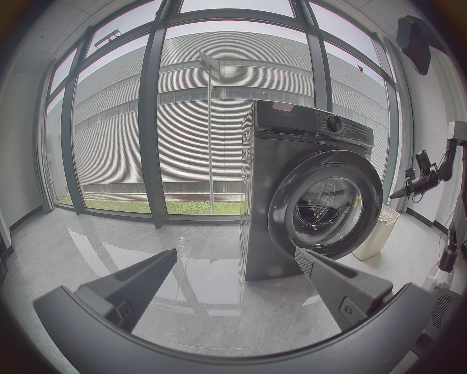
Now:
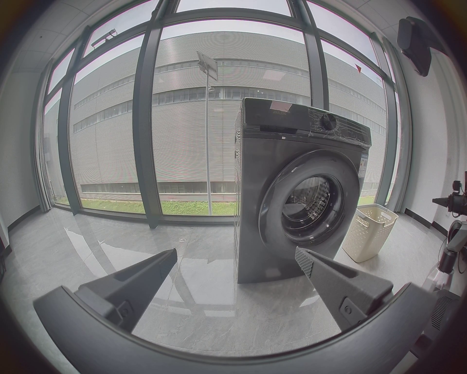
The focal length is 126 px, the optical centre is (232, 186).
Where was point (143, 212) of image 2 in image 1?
[147, 211]
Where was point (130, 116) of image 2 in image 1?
[134, 116]
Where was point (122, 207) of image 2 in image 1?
[126, 207]
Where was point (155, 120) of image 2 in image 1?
[158, 120]
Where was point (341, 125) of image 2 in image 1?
[346, 126]
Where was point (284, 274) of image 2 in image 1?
[287, 272]
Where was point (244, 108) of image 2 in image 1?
[255, 110]
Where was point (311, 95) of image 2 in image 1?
[314, 95]
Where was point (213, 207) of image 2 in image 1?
[215, 207]
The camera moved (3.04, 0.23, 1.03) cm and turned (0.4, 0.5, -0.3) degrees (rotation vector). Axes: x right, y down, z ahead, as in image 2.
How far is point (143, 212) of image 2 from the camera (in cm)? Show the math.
Match in image 1: (147, 211)
Lens distortion: too large to triangulate
Depth: about 113.2 cm
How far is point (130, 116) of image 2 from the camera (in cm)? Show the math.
Match in image 1: (134, 116)
Lens distortion: too large to triangulate
Depth: about 82.7 cm
